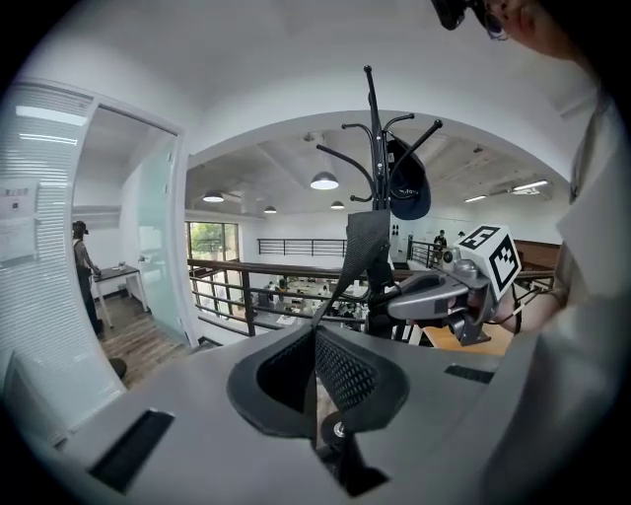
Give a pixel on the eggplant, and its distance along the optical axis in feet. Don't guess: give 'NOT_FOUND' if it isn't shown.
NOT_FOUND

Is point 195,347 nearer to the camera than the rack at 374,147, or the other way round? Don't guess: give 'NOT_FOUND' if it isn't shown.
The rack at 374,147.

